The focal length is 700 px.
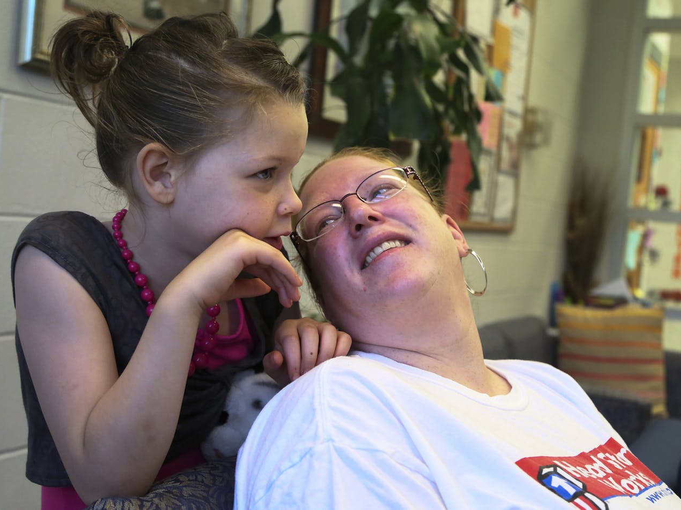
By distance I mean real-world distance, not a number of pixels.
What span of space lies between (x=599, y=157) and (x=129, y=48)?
16.5ft

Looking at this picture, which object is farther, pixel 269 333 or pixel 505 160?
pixel 505 160

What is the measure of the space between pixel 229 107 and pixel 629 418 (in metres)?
2.20

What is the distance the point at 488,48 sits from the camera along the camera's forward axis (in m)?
3.87

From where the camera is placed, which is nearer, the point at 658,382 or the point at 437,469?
the point at 437,469

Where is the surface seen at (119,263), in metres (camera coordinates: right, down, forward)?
(-0.35, 0.01, 1.10)

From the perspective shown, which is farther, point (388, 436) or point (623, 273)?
point (623, 273)

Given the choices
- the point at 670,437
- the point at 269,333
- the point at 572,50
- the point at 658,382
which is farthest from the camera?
the point at 572,50

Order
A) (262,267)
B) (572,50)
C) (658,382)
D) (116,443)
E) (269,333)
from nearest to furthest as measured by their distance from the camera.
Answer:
(116,443) < (262,267) < (269,333) < (658,382) < (572,50)

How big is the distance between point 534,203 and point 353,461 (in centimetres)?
416

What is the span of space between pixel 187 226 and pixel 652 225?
5.15 m

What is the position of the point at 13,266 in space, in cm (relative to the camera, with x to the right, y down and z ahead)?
(-48, 2, 103)

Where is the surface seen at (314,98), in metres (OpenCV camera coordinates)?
(-0.09, -0.55, 2.46)

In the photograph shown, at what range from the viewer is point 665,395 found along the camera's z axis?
3690 mm

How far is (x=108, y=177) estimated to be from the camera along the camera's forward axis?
117 centimetres

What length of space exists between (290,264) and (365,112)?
110cm

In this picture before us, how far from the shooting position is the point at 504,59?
4.05 meters

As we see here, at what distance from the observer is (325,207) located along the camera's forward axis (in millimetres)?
1318

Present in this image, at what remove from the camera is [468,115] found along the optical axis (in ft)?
7.78

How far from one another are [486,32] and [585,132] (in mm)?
2143

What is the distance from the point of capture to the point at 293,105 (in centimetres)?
111

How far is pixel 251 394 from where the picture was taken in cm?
121

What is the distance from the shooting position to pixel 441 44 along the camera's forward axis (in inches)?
84.5
